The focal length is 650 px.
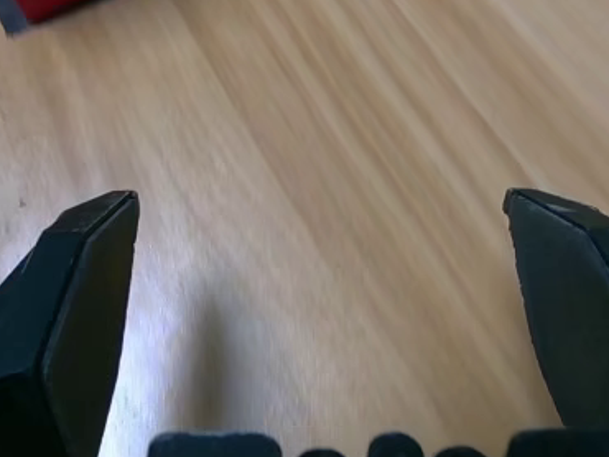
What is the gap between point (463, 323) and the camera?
0.155 metres

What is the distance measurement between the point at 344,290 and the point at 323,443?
35 millimetres

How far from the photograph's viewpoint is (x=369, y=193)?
0.166m

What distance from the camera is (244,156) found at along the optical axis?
169 millimetres

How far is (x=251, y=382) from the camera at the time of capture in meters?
0.148

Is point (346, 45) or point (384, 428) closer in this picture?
point (384, 428)

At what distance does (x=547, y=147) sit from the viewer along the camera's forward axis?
17.3cm

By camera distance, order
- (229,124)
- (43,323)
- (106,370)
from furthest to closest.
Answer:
(229,124) → (106,370) → (43,323)

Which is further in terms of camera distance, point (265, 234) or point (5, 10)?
point (5, 10)

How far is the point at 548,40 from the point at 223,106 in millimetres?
94

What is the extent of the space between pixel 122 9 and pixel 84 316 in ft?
0.407

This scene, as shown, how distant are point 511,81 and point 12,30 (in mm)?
143

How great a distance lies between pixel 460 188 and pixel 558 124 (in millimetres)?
34

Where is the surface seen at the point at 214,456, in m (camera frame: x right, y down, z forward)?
(-0.009, 0.022, 0.063)

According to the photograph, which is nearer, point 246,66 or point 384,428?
point 384,428

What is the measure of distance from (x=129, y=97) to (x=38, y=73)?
0.092 ft

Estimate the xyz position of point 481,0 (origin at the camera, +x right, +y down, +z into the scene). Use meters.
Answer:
(0.052, -0.067, 0.190)

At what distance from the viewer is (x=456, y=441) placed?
145 millimetres

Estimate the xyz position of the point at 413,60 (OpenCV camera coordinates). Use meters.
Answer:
(0.030, -0.047, 0.182)

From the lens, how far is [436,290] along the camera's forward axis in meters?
0.158

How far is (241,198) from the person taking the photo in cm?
16.5

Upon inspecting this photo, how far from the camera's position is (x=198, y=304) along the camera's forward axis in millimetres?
154

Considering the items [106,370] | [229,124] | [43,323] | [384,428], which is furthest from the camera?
[229,124]
